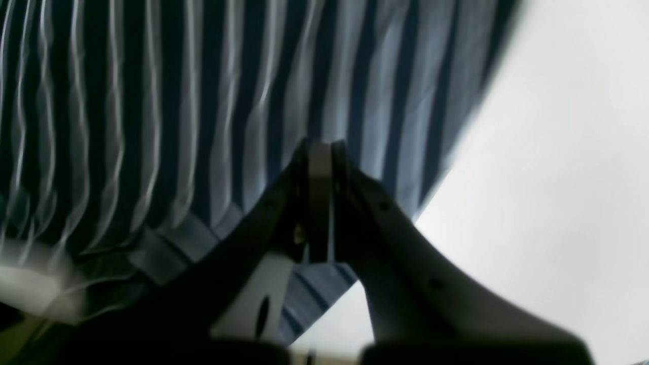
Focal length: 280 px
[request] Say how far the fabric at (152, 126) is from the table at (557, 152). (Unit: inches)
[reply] 10.9
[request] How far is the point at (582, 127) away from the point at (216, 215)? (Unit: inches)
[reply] 10.1
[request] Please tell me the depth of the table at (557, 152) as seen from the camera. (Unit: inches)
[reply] 7.2
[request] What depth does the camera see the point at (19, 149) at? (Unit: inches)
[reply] 7.9
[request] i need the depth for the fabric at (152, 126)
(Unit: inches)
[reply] 7.7
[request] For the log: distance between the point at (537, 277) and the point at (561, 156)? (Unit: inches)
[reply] 3.5
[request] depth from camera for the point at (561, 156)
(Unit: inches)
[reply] 7.3
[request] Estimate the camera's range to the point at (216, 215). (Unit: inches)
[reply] 8.0
